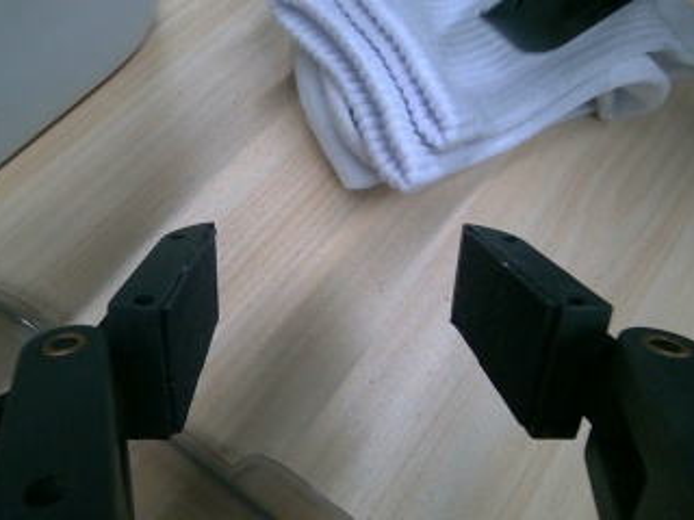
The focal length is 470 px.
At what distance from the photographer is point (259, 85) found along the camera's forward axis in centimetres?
15.0

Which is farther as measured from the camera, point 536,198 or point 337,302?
point 536,198

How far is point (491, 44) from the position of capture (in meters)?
0.149

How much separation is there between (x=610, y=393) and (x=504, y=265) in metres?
0.025

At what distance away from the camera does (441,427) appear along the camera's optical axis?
0.136m

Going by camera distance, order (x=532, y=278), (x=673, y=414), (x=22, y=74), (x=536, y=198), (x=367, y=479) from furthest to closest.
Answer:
(x=536, y=198) → (x=367, y=479) → (x=22, y=74) → (x=532, y=278) → (x=673, y=414)

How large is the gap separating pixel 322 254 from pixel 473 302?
5.6 cm

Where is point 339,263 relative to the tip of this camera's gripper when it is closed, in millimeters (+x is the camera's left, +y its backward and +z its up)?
(3, -29, 1)

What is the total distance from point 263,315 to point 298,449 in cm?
3.7

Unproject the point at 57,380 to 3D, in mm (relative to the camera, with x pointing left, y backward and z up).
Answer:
(37, -57, -16)

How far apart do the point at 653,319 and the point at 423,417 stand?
9.1 cm

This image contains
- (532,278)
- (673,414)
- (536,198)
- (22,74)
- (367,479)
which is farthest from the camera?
(536,198)

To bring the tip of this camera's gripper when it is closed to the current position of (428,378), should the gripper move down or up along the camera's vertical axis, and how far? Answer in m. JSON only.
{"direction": "down", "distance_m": 0.032}

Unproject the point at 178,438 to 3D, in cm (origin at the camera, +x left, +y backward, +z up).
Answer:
(4.2, -11.5, -4.5)

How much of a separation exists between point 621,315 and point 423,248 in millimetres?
72

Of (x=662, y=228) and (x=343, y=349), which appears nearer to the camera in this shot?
(x=343, y=349)

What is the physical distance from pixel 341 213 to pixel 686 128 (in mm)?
152

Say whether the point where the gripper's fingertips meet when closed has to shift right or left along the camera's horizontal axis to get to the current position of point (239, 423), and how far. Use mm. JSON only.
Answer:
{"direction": "left", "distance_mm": 28}

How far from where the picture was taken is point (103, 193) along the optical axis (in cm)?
12.7

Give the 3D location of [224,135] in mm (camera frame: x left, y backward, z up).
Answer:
(38, -142, 38)

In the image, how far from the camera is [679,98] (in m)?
0.204

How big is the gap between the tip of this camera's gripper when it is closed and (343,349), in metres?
0.032

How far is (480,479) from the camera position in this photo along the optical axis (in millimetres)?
135

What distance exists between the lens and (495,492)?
135mm

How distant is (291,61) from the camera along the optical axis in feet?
0.513

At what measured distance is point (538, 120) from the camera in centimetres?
15.3
